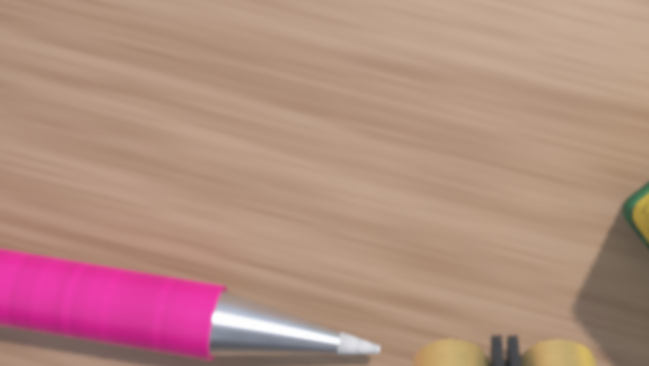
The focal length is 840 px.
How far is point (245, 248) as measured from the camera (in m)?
0.15

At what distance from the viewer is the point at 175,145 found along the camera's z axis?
0.15 meters

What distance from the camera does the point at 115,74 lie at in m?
0.15

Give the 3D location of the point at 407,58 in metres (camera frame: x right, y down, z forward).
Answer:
(0.015, -0.022, 0.149)

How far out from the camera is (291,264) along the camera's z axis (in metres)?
0.15

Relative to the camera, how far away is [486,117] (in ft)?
0.48

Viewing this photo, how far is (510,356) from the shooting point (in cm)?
9.9

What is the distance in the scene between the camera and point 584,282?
14.9cm

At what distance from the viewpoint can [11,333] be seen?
16.0 cm

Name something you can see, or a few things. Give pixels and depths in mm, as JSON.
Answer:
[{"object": "marker", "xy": [64, 298], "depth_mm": 144}]

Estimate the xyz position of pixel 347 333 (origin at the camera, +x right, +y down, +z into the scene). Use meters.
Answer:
(0.004, 0.027, 0.154)
